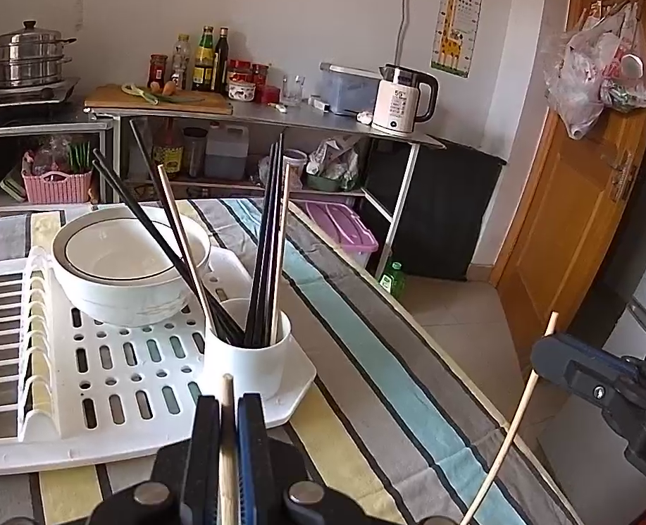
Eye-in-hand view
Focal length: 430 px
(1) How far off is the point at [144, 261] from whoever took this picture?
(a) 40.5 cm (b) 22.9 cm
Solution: a
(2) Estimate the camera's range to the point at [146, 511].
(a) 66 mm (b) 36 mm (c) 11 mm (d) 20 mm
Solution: a
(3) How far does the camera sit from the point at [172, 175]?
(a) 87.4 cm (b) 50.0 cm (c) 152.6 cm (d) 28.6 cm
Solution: c
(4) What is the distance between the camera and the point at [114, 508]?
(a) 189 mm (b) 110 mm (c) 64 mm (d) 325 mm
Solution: c
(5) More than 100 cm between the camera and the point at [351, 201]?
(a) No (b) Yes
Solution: b
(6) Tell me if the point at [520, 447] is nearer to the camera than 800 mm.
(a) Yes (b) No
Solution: a
